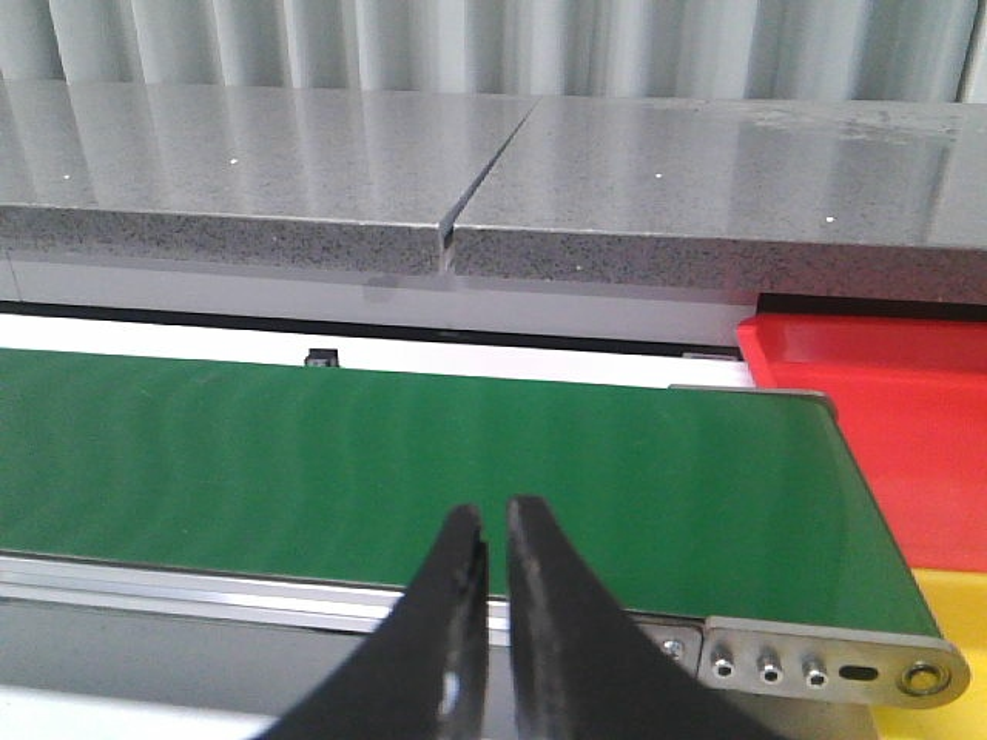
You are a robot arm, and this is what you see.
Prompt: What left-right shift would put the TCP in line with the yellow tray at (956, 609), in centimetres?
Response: Right: 19 cm

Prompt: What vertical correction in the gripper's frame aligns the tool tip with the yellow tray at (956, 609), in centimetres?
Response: Down: 14 cm

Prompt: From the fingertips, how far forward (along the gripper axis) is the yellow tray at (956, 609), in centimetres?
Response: 17 cm

